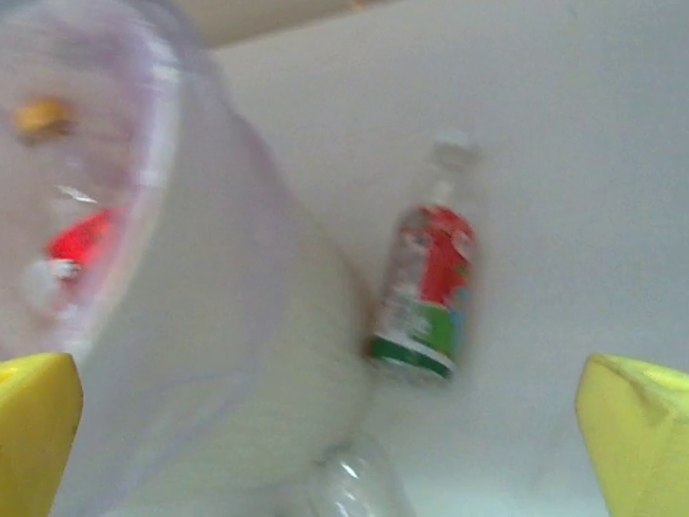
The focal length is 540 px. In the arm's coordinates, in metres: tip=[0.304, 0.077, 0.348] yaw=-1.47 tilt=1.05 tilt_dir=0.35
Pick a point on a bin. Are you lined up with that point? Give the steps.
Bin: at (201, 312)
Spot straight below the gripper: (525, 468)
Error right in the image ≈ -0.086 m
Error up in the image ≈ 0.045 m
Image right, in the arm's axes = (cos(yaw), sin(yaw)) = (cos(-1.47), sin(-1.47)) = (0.101, -0.995)
Image up, in the arm's axes = (-sin(yaw), cos(yaw)) = (0.995, 0.101)
Move = error right · image right + error up · image up = -0.086 · (0.101, -0.995) + 0.045 · (0.995, 0.101) = (0.036, 0.090) m
Target = tip + move = (0.304, 0.077) + (0.036, 0.090) = (0.340, 0.167) m
Length of the move = √(0.036² + 0.090²) = 0.097 m
Lined up (within 0.02 m)? 0.097 ≥ 0.02, so no
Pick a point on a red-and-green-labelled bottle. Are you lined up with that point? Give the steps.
Red-and-green-labelled bottle: at (423, 292)
Spot straight below the gripper: (525, 468)
Error right in the image ≈ -0.043 m
Error up in the image ≈ 0.108 m
Image right, in the arm's axes = (cos(yaw), sin(yaw)) = (cos(-1.47), sin(-1.47)) = (0.101, -0.995)
Image up, in the arm's axes = (-sin(yaw), cos(yaw)) = (0.995, 0.101)
Move = error right · image right + error up · image up = -0.043 · (0.101, -0.995) + 0.108 · (0.995, 0.101) = (0.103, 0.054) m
Target = tip + move = (0.304, 0.077) + (0.103, 0.054) = (0.407, 0.131) m
Length of the move = √(0.103² + 0.054²) = 0.116 m
Lined up (within 0.02 m)? 0.116 ≥ 0.02, so no
